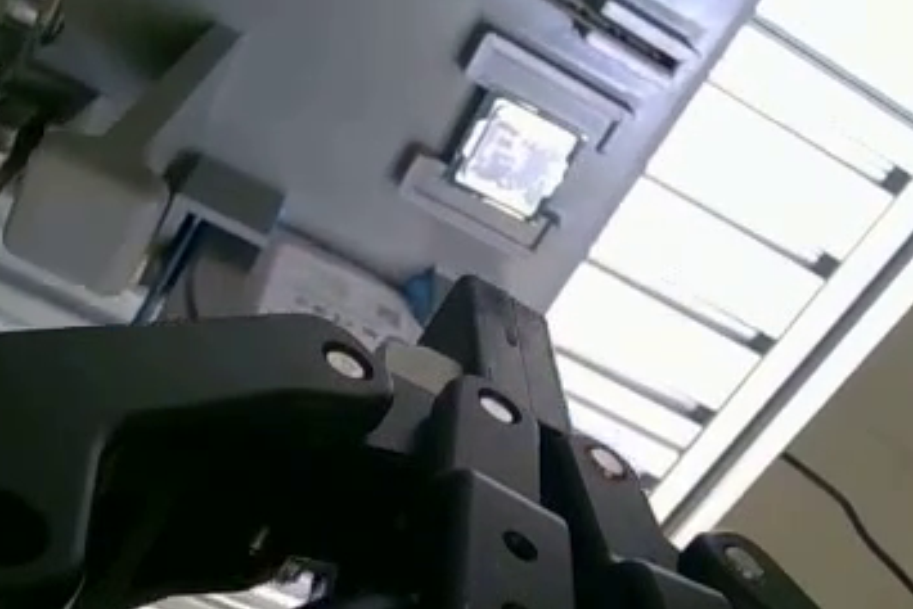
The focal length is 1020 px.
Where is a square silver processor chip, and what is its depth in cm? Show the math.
Pixel: (515, 150)
Endpoints: (469, 133), (563, 183)
Span in pixels = √((563 - 469)² + (183 - 133)²) = 106 px
Actual span ≈ 3.6 cm
Depth = focal length · actual span / span in pixels = 1020 · 3.6 / 106 = 34.6 cm
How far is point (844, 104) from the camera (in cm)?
35.3
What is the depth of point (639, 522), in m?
0.116
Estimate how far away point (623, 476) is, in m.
0.125
